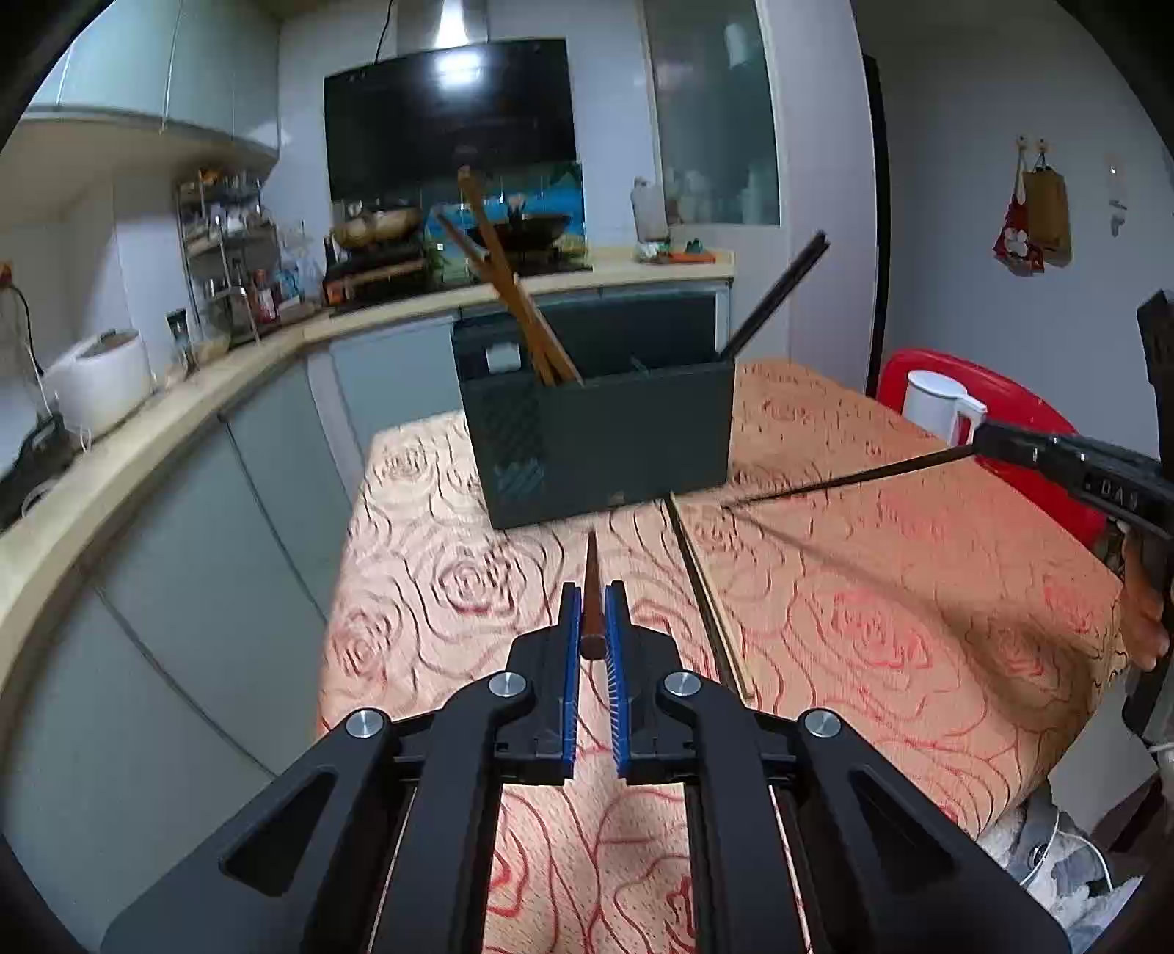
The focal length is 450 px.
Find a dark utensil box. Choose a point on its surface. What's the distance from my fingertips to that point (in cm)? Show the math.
Where the fingertips would meet: at (584, 604), depth ≈ 13.1 cm
Dark utensil box: at (646, 425), depth ≈ 34.3 cm
Forward = object depth - fingertip depth = 34.3 - 13.1 = 21.2 cm
Right of the fingertips ≈ 4.7 cm
Down from the fingertips ≈ -8.1 cm
Total distance = √(forward² + right² + down²) = √(21.2² + 4.7² + (-8.1)²) = 23.2 cm
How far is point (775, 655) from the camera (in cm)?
23.8
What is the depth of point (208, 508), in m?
0.541
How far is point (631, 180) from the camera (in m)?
1.422
